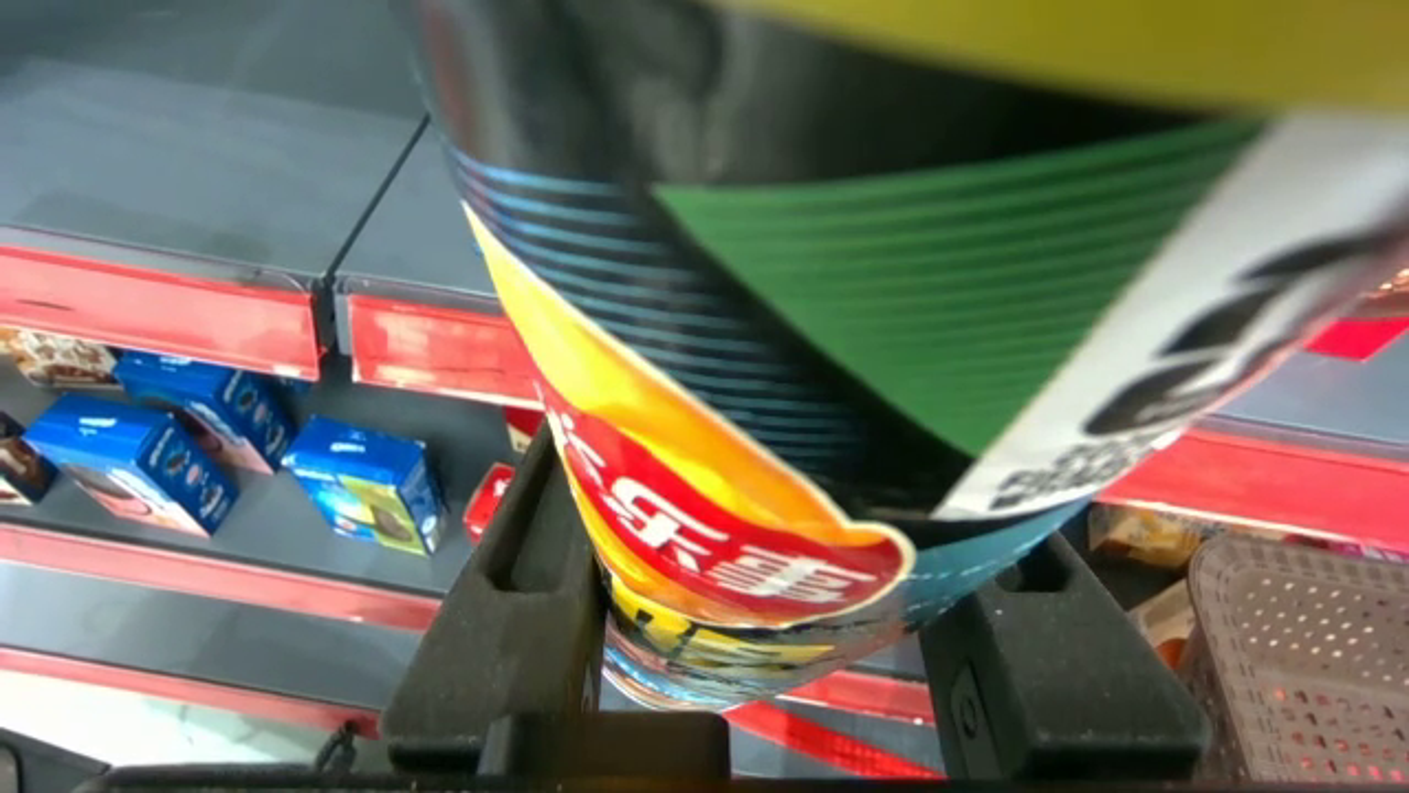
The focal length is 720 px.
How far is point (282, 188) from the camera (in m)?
0.353
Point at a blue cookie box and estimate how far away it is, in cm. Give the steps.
Pixel: (95, 432)
Edges: (122, 481), (166, 412)
Apparent span = sqrt((166 - 122)**2 + (481 - 412)**2) = 82 px
Physical span ~ 6.7 cm
Depth = focal length * physical span / apparent span = 720 * 6.7 / 82 = 58.8 cm
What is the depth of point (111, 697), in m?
1.095
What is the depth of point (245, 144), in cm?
36.9
